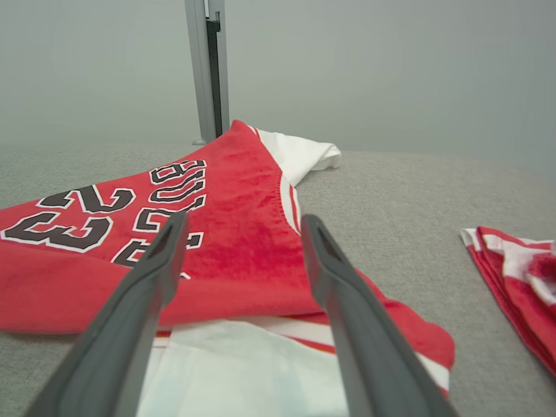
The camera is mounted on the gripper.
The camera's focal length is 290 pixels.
camera range to the point at (358, 66) (cm) ... 58.7
camera range to the point at (12, 99) (cm) ... 60.3
camera range to the point at (227, 304) (cm) ... 15.4
camera range to the point at (208, 223) (cm) ... 20.5
camera range to the point at (13, 59) (cm) ... 55.2
camera range to the point at (42, 332) (cm) ... 13.9
